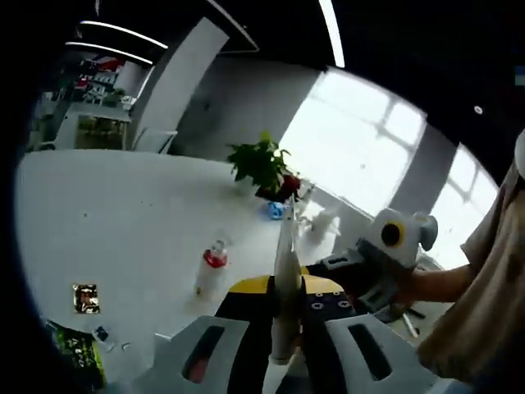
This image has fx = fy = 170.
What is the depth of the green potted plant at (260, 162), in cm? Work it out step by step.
Physical size ≈ 31.8 cm
Edges: (253, 144), (273, 194)
Size in the image = √((273 − 253)² + (194 − 144)²) = 54 px
Depth = focal length × physical size / size in the image = 170 × 31.8 / 54 = 100.1 cm
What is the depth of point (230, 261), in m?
0.464
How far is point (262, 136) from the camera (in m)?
0.983
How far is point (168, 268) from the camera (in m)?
0.318
